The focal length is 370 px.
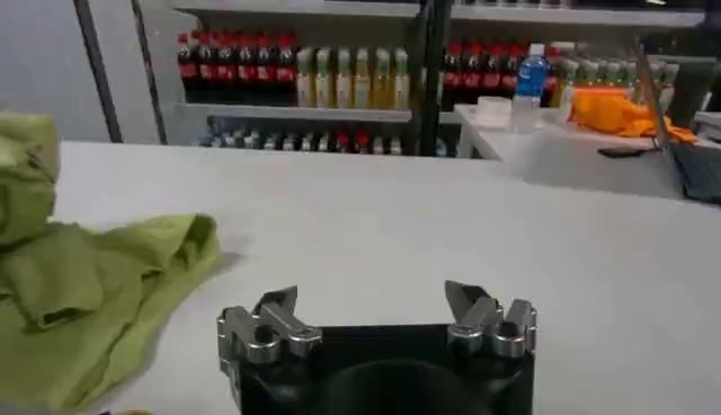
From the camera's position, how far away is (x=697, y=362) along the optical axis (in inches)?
11.55

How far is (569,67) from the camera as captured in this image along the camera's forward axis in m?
1.341

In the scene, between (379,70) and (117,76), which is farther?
(117,76)

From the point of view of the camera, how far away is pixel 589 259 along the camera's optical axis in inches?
16.67

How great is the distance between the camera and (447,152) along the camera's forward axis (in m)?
1.500

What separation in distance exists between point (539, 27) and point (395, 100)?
0.688 m

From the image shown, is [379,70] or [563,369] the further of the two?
[379,70]

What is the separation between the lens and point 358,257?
414 millimetres

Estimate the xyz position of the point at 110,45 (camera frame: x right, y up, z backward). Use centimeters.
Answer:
(-127.7, 84.7, -185.5)

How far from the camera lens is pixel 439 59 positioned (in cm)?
121.0

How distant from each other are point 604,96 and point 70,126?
8.214 feet

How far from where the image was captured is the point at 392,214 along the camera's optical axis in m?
0.508

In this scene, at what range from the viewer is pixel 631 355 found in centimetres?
29.8

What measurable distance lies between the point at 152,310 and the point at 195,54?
128.5cm

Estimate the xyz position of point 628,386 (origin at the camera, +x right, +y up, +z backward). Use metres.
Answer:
(0.194, -0.126, -0.272)

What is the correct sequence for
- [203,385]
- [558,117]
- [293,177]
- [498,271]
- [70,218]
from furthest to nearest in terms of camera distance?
[558,117] → [293,177] → [70,218] → [498,271] → [203,385]

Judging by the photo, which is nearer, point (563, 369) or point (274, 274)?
point (563, 369)

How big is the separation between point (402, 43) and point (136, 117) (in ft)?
4.833

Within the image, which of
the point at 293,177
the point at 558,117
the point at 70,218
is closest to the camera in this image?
the point at 70,218

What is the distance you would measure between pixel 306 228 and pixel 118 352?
0.238 m

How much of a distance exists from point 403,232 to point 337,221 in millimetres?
88

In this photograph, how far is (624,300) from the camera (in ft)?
1.183

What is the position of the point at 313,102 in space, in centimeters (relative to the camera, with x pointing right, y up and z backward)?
(-19.1, 42.0, -139.4)
